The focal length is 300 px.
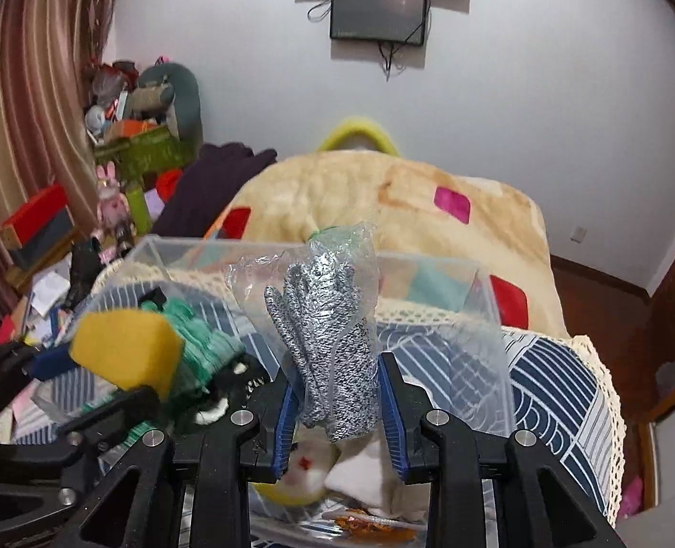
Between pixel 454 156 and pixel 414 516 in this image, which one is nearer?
pixel 414 516

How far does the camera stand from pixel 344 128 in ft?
4.231

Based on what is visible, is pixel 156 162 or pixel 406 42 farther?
pixel 156 162

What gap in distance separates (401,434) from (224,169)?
0.744 m

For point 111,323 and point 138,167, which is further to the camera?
point 138,167

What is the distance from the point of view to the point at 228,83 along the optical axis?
4.080 feet

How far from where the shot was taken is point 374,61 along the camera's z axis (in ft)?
3.464

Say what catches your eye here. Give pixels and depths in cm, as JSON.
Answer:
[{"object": "sponge", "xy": [124, 342], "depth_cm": 10.7}]

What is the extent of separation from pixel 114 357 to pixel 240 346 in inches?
3.13

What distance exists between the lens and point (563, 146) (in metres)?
1.014

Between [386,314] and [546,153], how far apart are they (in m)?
1.422

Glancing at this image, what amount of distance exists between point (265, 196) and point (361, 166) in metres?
0.225

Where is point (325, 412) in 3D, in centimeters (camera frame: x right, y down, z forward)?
(-0.4, 4.6, 9.1)

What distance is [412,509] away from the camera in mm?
90

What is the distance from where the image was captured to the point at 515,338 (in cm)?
20.1

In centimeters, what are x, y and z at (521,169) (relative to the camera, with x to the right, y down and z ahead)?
(89.0, -51.9, 117.2)

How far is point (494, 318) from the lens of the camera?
0.445 feet

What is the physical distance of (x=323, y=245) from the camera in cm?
11.3
